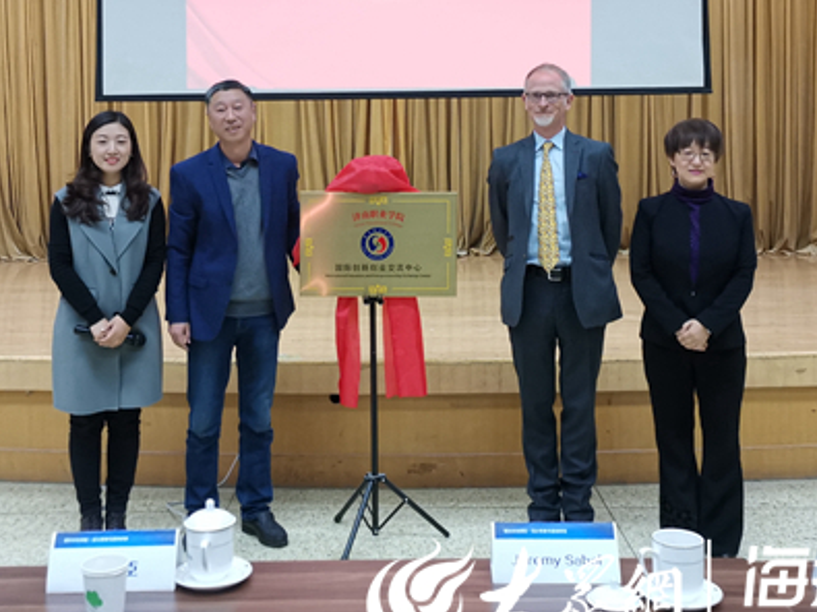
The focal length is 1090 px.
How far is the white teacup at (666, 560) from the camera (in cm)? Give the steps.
Endpoints: (669, 528), (669, 605)
Actual span ~ 12.4 cm
Span in pixels = 605 - 528 = 77 px
Depth = focal length * actual span / span in pixels = 1090 * 12.4 / 77 = 175.5 cm
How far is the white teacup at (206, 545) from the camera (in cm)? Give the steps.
Endpoints: (211, 498), (205, 582)
Actual span ~ 14.4 cm
Span in pixels = sqrt((211 - 205)**2 + (582 - 498)**2) = 84 px
Depth = focal length * actual span / span in pixels = 1090 * 14.4 / 84 = 186.9 cm
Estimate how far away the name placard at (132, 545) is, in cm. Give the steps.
Endpoints: (48, 562), (177, 560)
Actual span ~ 21.9 cm
Span in pixels = sqrt((177 - 48)**2 + (562 - 560)**2) = 129 px
Depth = focal length * actual span / span in pixels = 1090 * 21.9 / 129 = 185.0 cm
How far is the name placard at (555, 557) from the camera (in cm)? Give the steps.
Endpoints: (490, 553), (619, 553)
Actual span ~ 21.9 cm
Span in pixels = 619 - 490 = 129 px
Depth = focal length * actual span / span in pixels = 1090 * 21.9 / 129 = 185.0 cm
